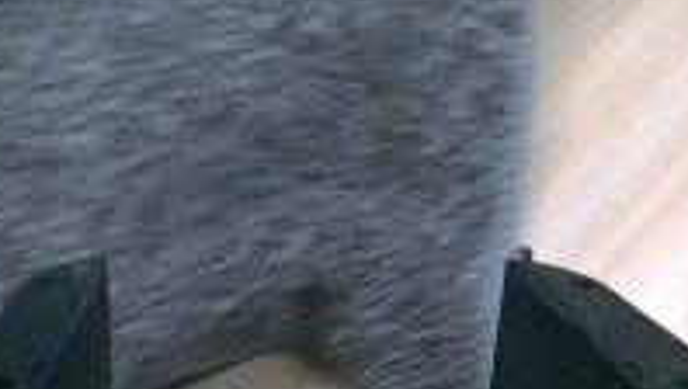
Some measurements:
[INFO] pixel <637, 258> distance from viewpoint: 152 millimetres
[INFO] pixel <509, 102> z-depth: 164 millimetres
[INFO] pixel <613, 1> distance to camera: 182 millimetres
[INFO] pixel <133, 220> z distance from camera: 144 millimetres
[INFO] depth reading for pixel <637, 119>: 168 millimetres
[INFO] pixel <356, 387> depth (from camera): 137 millimetres
[INFO] pixel <634, 276> z distance from camera: 150 millimetres
[INFO] pixel <133, 220> distance from pixel <637, 119>: 105 millimetres
